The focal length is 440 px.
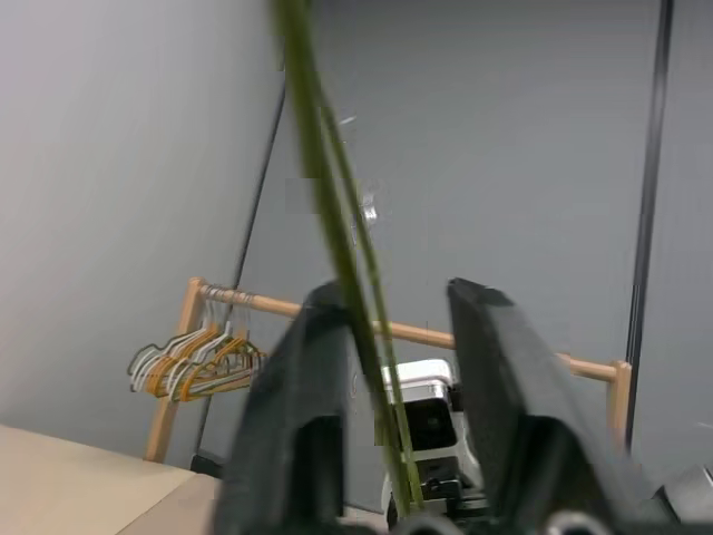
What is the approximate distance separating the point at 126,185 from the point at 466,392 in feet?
3.272

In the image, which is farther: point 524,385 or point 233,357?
point 233,357

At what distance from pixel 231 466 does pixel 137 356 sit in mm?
719

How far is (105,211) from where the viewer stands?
880 millimetres

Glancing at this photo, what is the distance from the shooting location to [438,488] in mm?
227

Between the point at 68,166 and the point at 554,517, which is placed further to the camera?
the point at 68,166

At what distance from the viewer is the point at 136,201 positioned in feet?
3.145

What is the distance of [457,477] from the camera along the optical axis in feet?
0.739

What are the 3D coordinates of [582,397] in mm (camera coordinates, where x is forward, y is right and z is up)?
(65, 34, -19)

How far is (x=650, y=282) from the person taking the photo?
1201 mm

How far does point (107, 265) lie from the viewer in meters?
0.914

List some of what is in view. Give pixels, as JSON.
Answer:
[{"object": "long bottom wire", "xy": [324, 188]}]

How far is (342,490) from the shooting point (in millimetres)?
66

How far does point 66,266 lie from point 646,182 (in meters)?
1.465

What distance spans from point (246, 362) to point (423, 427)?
71.1 cm

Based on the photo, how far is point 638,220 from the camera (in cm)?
123.3

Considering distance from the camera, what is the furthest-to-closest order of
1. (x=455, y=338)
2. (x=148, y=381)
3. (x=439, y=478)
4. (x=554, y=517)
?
(x=148, y=381)
(x=439, y=478)
(x=455, y=338)
(x=554, y=517)

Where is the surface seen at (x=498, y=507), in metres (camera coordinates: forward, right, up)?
(0.070, 0.023, -0.038)
